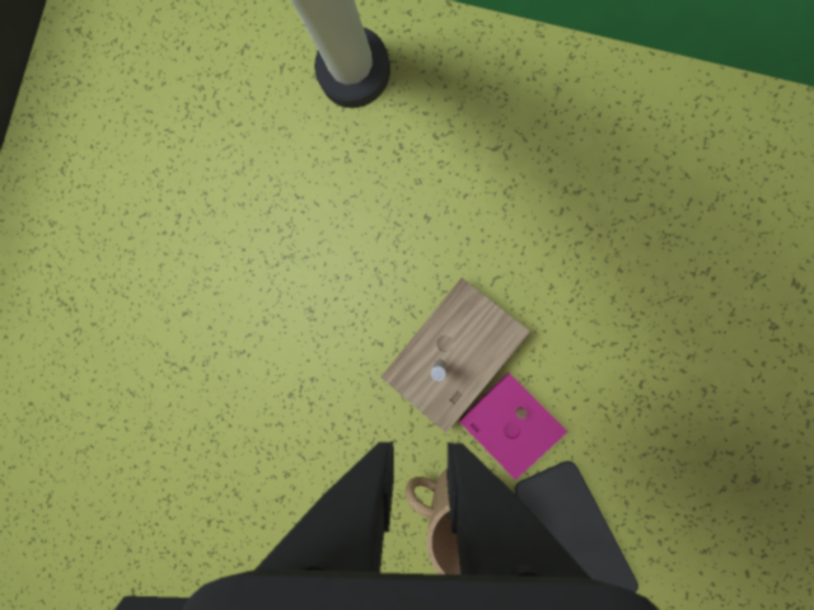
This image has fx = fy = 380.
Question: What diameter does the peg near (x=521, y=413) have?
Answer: 0.011 meters.

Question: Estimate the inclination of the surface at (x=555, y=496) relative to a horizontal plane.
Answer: 0°.

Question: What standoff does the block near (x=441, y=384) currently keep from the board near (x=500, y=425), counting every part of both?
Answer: 0.007 meters.

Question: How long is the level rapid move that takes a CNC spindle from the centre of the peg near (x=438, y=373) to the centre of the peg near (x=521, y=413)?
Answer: 0.103 meters.

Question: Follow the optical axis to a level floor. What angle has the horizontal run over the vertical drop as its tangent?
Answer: 7°.

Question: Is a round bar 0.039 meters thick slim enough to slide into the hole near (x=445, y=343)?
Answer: No.

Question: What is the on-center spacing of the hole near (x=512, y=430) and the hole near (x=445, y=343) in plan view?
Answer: 0.124 meters.

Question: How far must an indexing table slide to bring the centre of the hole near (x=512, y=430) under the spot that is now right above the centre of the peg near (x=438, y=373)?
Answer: 0.110 meters.

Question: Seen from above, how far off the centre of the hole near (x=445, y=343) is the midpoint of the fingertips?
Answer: 0.009 meters.

